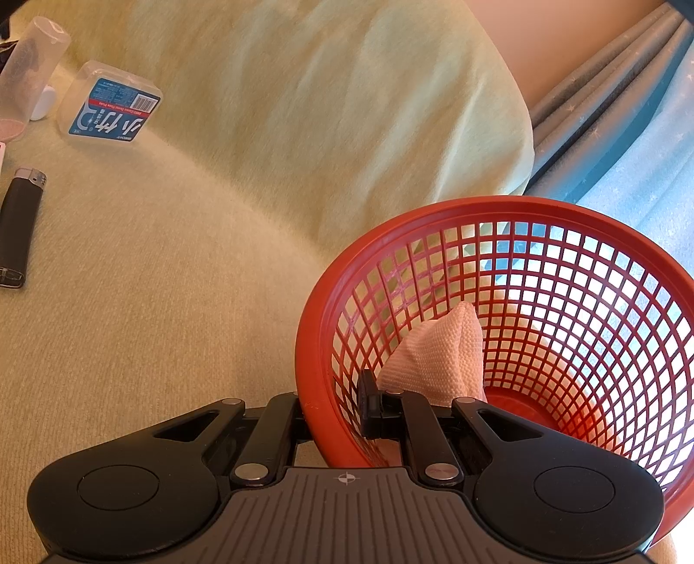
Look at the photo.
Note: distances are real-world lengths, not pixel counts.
From the point at 309,142 to the point at 555,177 it is 40.3 centimeters.
The point at 262,141 is at a depth of 33.6 centimeters.
The point at 471,131 appears at a camera distance of 35.2 centimeters.
